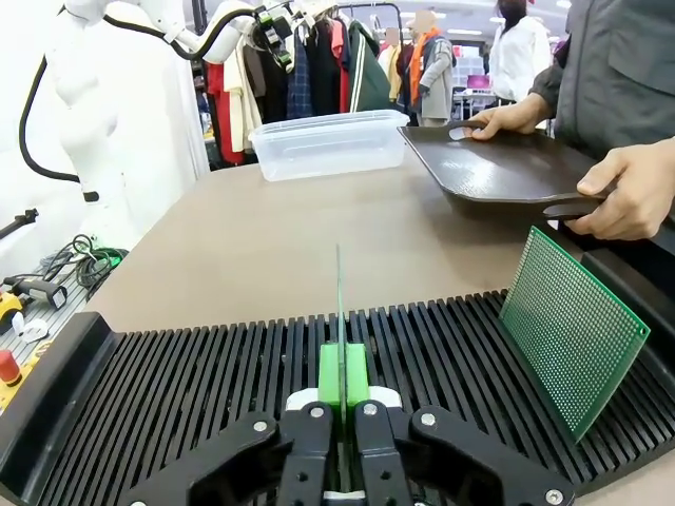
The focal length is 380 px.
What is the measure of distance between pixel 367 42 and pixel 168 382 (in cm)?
189.8

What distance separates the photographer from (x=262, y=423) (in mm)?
110

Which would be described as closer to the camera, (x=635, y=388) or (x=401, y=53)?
(x=635, y=388)

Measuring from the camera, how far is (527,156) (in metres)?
0.539

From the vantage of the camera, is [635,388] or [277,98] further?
[277,98]

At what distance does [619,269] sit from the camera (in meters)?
0.252

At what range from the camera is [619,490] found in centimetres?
13.6

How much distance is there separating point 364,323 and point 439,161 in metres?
0.337

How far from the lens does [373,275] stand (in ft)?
1.256

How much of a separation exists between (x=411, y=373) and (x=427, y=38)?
341.2 centimetres

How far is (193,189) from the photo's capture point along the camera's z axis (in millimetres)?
809

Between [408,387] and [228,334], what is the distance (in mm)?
141

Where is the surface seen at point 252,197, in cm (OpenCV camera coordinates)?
(-15.8, -11.8, 68.4)

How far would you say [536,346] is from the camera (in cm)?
21.4

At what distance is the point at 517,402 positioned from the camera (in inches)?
7.54

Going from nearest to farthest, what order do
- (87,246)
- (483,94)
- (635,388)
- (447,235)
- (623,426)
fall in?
(623,426) < (635,388) < (447,235) < (87,246) < (483,94)

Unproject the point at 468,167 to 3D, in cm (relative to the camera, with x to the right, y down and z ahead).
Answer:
(18.3, -13.2, 50.2)
